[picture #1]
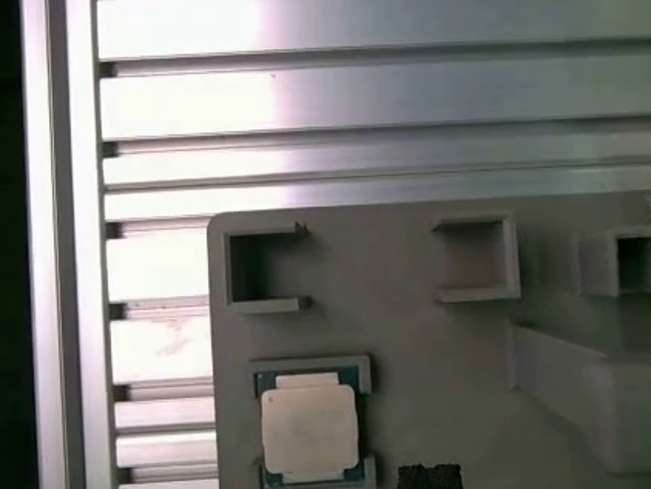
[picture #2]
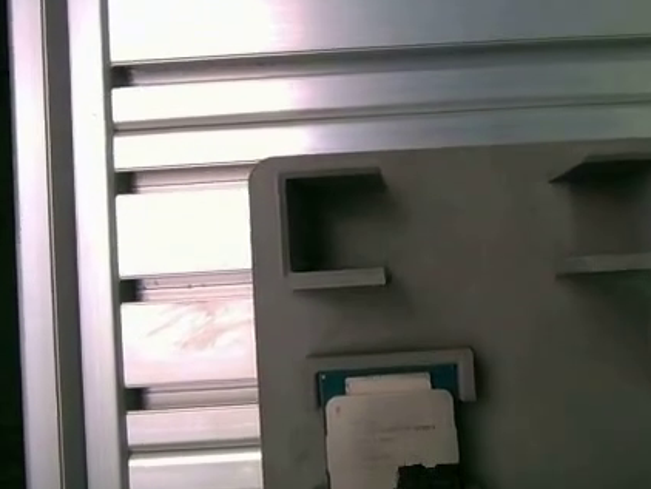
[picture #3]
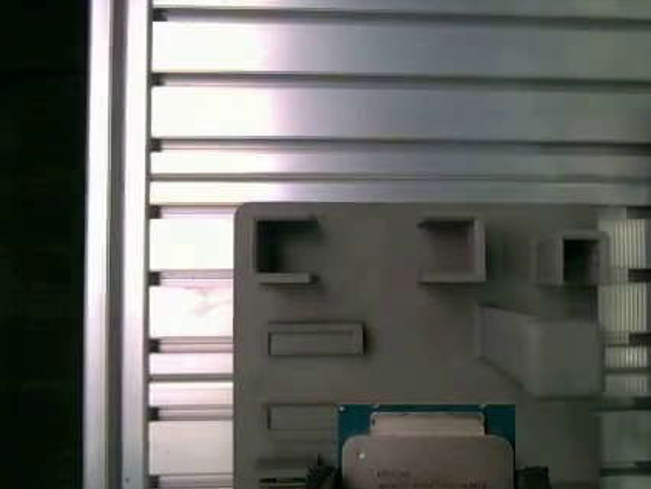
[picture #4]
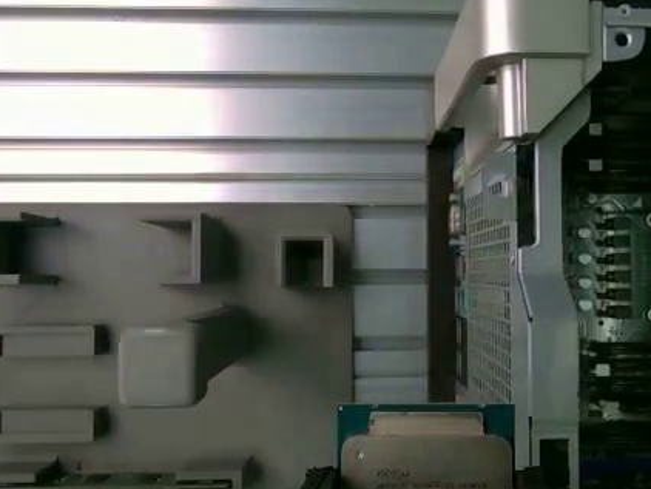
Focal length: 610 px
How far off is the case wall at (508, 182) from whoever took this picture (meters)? 0.215
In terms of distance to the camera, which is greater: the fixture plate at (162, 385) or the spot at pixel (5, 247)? spot at pixel (5, 247)
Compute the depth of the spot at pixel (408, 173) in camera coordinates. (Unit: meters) 0.368
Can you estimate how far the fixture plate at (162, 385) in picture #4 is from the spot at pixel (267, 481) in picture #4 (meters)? 0.163
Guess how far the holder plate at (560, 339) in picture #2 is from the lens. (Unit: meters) 0.210
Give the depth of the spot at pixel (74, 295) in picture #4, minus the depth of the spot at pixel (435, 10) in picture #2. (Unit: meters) 0.144
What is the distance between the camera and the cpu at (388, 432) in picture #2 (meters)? 0.199
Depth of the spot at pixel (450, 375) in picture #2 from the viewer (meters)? 0.201
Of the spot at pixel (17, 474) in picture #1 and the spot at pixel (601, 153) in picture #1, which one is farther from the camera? spot at pixel (17, 474) in picture #1
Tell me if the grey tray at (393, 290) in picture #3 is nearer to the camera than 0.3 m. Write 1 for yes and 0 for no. 0
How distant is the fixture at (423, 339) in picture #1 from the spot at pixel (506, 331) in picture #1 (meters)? 0.040
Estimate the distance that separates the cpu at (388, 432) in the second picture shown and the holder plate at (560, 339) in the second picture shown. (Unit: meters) 0.070
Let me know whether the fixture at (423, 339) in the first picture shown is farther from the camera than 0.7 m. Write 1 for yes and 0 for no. 0
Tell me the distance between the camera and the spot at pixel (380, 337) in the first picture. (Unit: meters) 0.293
